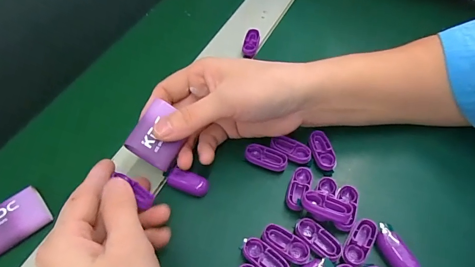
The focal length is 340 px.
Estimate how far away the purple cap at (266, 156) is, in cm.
26.7
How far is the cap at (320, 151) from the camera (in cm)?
27.0
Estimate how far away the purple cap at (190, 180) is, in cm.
25.4
